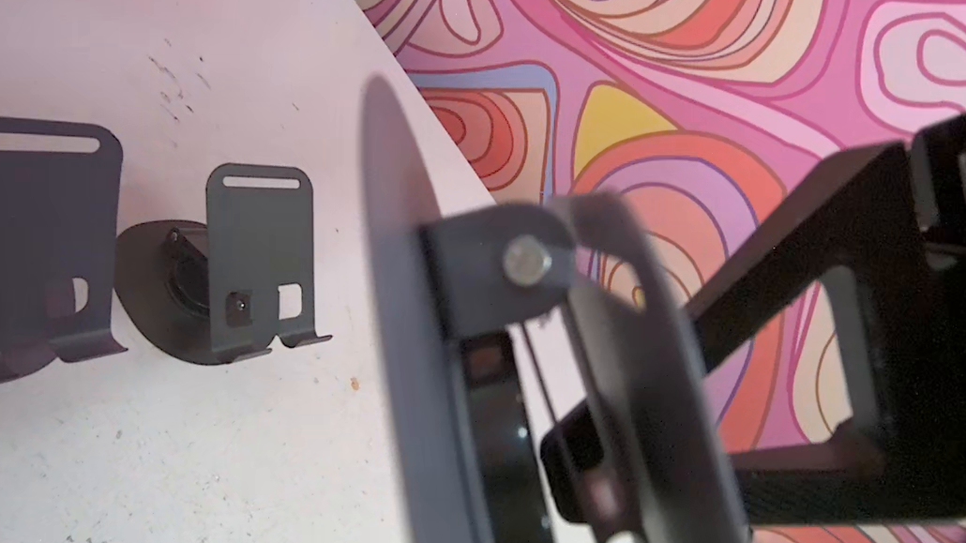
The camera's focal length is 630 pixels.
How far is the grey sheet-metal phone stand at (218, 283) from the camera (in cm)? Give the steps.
Real size: about 7.7 cm
Opposite edges: (208, 180), (227, 362)
Size in pixels = sqrt((227 - 208)^2 + (362 - 180)^2) = 183 px
Depth = focal length * real size / size in pixels = 630 * 7.7 / 183 = 26.5 cm
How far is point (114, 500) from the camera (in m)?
0.247
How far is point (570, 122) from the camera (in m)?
0.667
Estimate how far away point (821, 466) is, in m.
0.121
